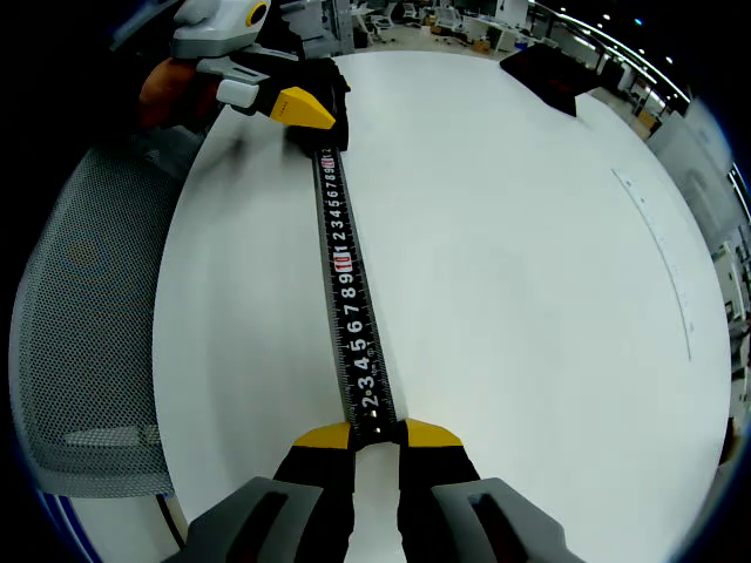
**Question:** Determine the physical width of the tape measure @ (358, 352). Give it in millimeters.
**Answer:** Somewhere near 22mm.

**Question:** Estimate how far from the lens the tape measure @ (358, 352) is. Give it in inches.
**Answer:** I'd say 4.6in.

